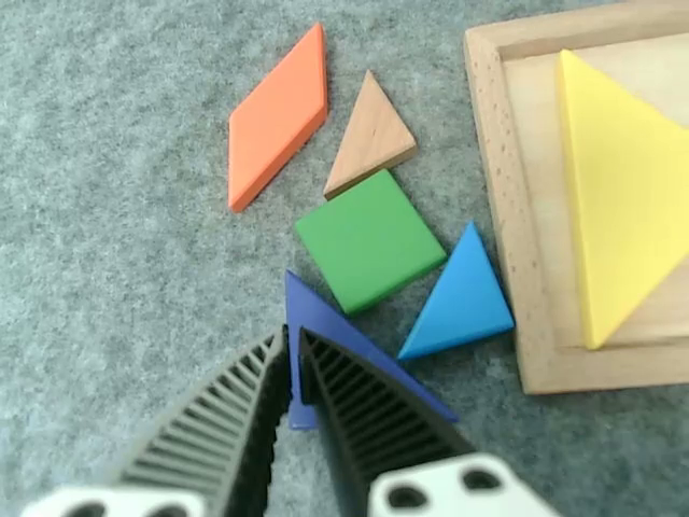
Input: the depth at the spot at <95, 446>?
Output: 0.154 m
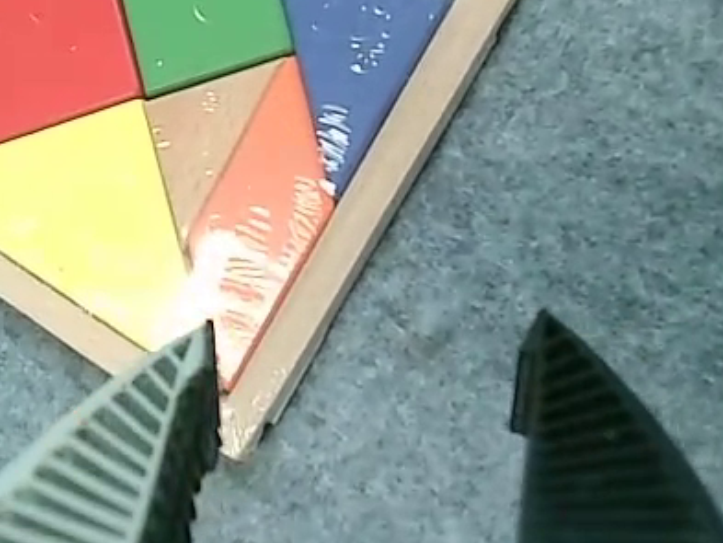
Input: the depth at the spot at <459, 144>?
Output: 0.173 m
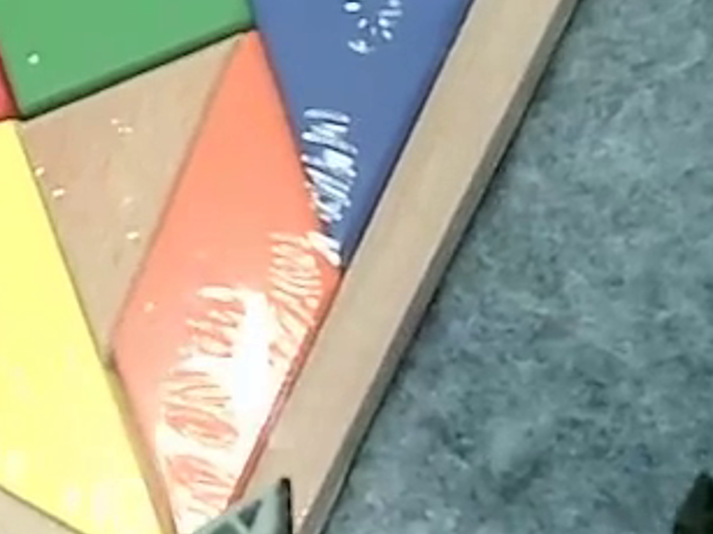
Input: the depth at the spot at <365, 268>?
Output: 0.133 m
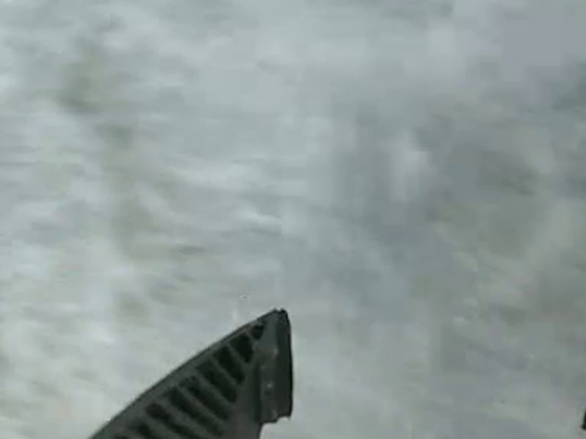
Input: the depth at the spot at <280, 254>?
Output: 0.158 m
